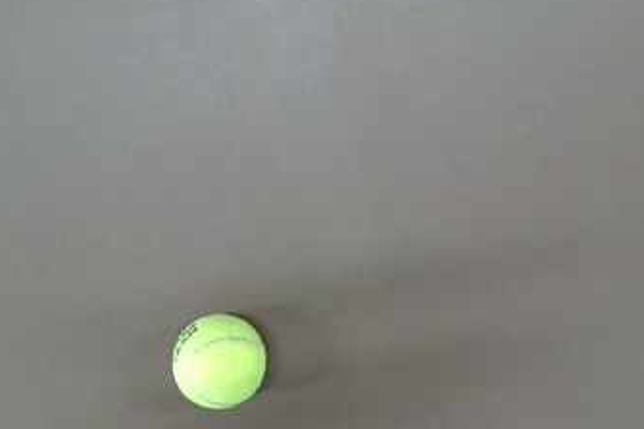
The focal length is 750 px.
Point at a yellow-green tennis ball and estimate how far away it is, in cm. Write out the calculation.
Pixel: (220, 358)
Edge pixels: (220, 314), (220, 408)
Span in pixels = 408 − 314 = 94 px
Real span ≈ 6.4 cm
Depth = focal length × real span / span in pixels = 750 × 6.4 / 94 = 51.1 cm
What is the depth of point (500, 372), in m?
0.573
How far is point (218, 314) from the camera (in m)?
0.559
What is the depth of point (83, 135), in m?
0.532
